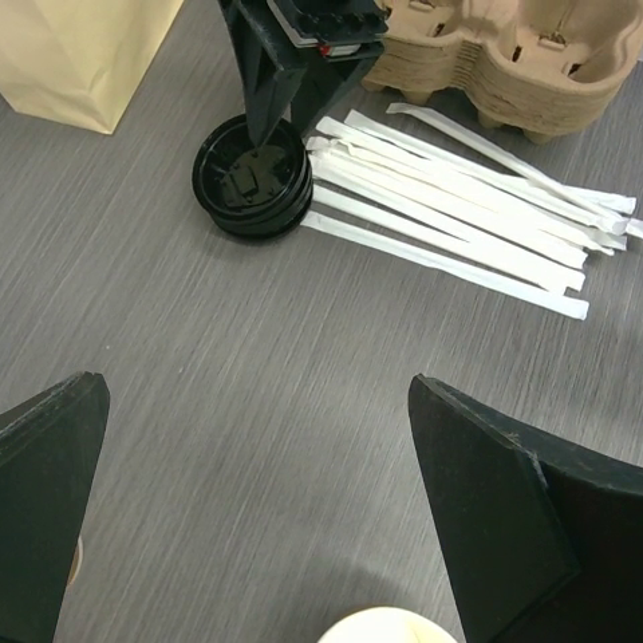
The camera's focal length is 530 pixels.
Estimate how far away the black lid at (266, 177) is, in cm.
41.3
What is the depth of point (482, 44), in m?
0.374
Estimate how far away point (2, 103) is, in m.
0.517
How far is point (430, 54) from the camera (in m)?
0.387
